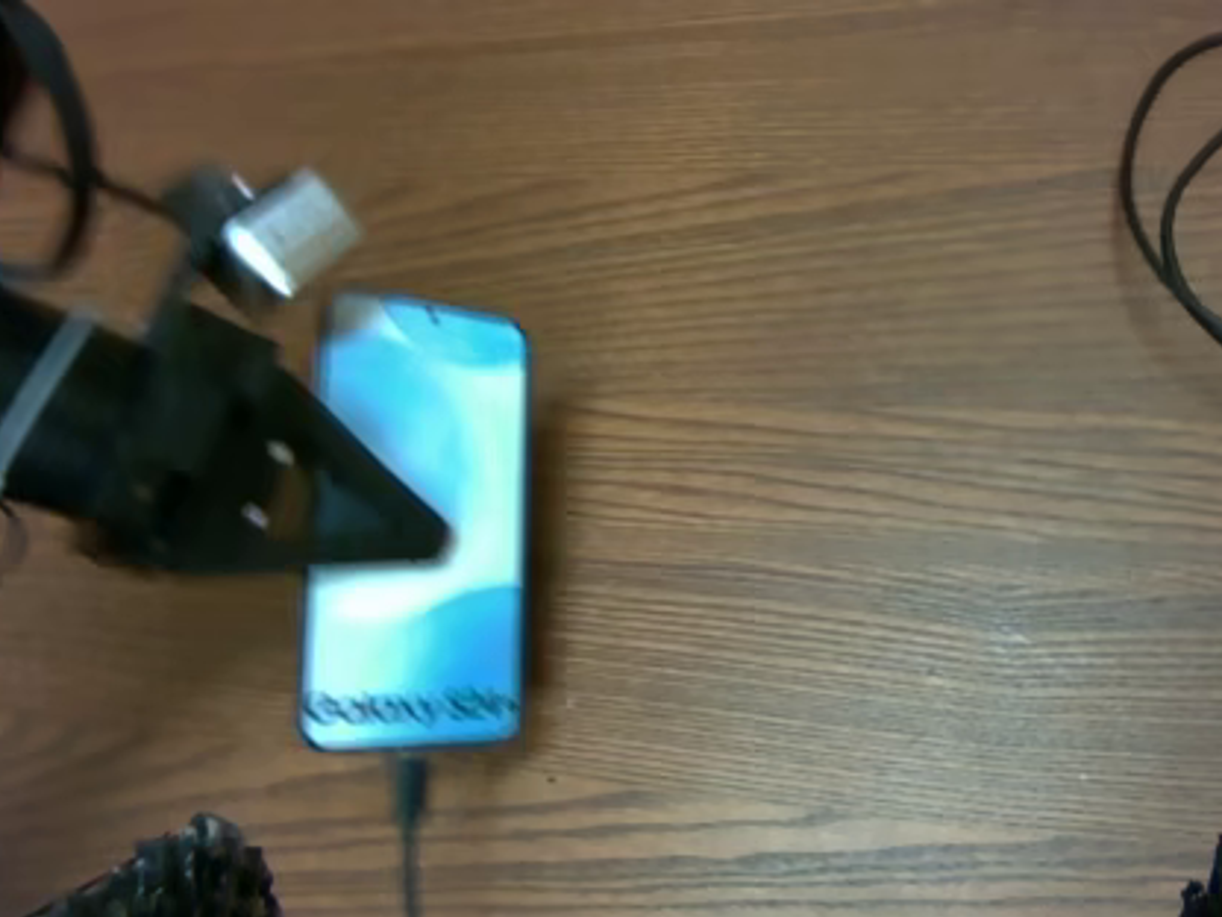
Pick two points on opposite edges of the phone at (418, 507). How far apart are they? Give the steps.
Real size ≈ 15.8 cm
Edges: (409, 748), (426, 305)
Size in pixels = √((426 - 409)² + (748 - 305)²) = 443 px
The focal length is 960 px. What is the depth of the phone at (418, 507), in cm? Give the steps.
Distance = focal length · real size / size in pixels = 960 · 15.8 / 443 = 34.2 cm
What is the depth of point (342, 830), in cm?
38.2
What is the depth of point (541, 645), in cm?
39.2
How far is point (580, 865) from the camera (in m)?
0.360
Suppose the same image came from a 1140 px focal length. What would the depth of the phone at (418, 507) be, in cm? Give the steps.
Distance = focal length · real size / size in pixels = 1140 · 15.8 / 443 = 40.7 cm
